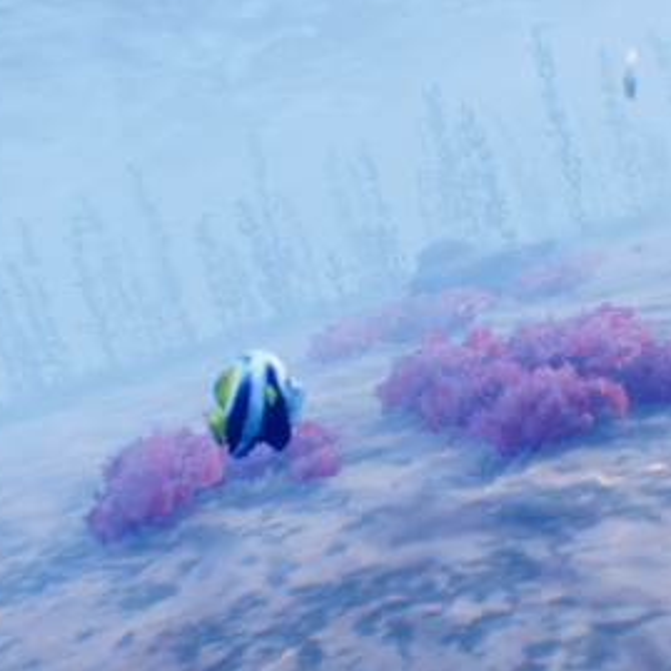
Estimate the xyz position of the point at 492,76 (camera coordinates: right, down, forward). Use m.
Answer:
(12.43, -20.20, 60.64)

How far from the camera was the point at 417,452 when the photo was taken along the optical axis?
7222mm

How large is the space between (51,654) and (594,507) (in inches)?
139

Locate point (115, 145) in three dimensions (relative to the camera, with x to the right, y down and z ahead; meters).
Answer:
(-12.92, -11.47, 49.01)

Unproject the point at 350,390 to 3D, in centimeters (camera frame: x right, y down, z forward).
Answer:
(28, 81, 1208)

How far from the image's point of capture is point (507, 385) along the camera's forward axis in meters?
6.81

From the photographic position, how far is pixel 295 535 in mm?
6022

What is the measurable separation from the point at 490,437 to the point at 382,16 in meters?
35.3

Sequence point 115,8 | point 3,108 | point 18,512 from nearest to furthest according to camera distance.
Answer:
point 18,512, point 115,8, point 3,108

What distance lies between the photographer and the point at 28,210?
204 ft

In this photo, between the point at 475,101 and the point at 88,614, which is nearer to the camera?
the point at 88,614

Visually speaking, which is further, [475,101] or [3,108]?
[475,101]

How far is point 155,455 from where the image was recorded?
7779 mm

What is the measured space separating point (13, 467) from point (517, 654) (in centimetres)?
1384

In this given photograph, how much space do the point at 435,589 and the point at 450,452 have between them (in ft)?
8.66

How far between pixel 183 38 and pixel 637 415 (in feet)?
102

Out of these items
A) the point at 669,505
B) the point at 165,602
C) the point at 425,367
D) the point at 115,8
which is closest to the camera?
the point at 669,505

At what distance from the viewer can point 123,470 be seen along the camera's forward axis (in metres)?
7.81

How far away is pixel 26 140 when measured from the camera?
42.4 metres

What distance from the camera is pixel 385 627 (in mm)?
4072

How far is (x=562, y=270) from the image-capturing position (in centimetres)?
1636

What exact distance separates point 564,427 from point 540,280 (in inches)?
415

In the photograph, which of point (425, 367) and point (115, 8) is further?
point (115, 8)
